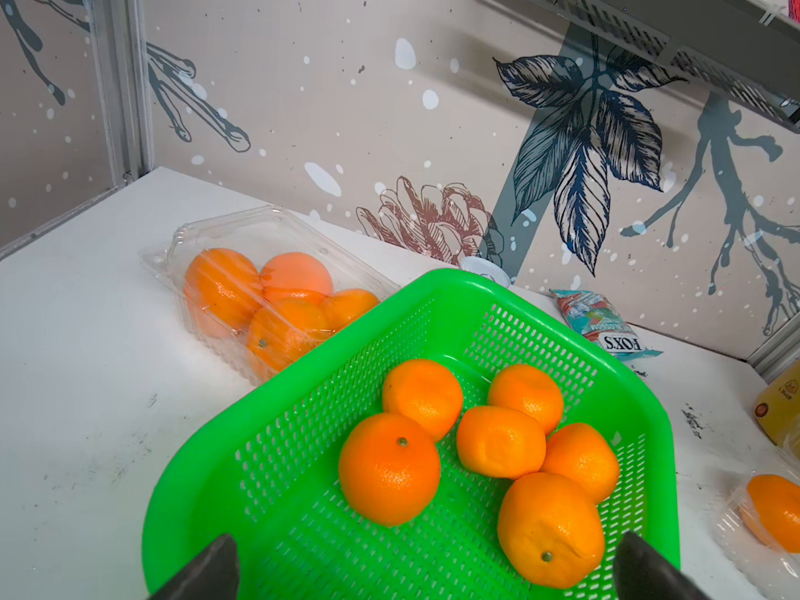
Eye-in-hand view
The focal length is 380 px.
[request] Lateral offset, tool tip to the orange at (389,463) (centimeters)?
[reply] Best guess: 2.3cm left.
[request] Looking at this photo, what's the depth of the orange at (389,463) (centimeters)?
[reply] About 26.5cm from the camera.
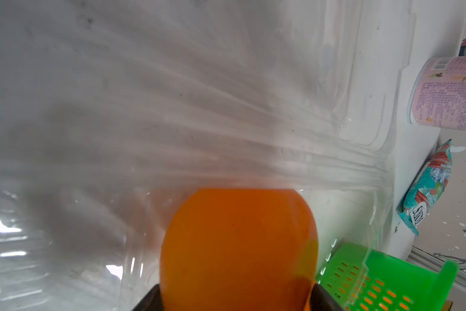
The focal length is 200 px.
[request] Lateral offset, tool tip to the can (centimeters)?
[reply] Best guess: 23.4cm right.
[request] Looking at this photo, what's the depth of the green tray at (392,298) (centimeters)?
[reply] About 19.0cm from the camera.
